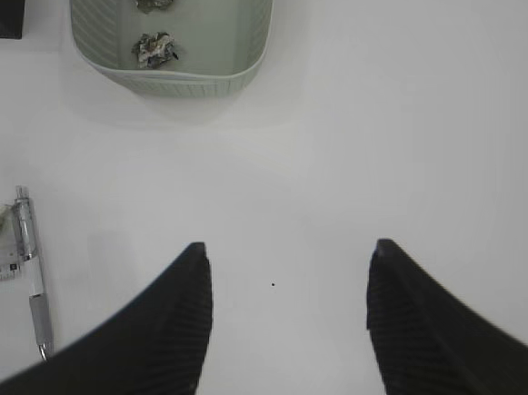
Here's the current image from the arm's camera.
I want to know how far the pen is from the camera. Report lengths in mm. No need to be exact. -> Looks like 387 millimetres.
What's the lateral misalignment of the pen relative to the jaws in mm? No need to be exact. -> Estimate: 223 millimetres to the left.
